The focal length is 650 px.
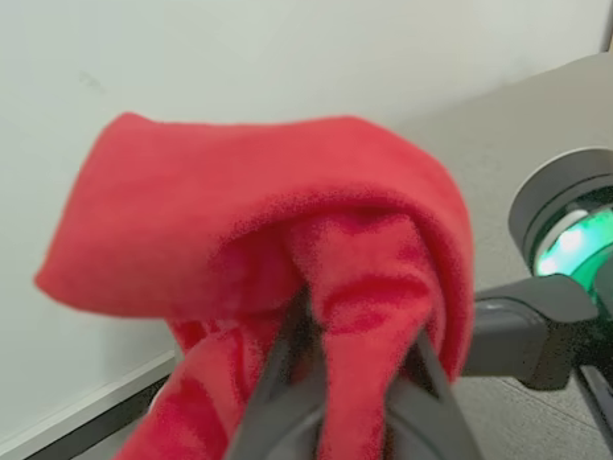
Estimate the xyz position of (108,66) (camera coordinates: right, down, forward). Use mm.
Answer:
(-196, -163, 657)

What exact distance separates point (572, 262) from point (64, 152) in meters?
0.57

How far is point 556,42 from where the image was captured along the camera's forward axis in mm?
1438

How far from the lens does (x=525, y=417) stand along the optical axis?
436 mm

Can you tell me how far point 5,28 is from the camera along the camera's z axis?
1.877 feet

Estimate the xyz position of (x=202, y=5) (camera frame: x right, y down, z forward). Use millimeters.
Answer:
(-112, -245, 717)

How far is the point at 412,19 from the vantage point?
1011mm

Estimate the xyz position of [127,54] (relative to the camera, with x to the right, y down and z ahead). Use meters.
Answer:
(-0.181, -0.178, 0.669)

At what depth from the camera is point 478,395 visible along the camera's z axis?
0.46 meters

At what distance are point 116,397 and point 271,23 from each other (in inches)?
19.53

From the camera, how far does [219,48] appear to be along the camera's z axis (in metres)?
0.75

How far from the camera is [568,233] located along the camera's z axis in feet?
0.59

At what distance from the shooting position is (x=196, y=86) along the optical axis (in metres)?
0.74

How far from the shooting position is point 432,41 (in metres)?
1.07
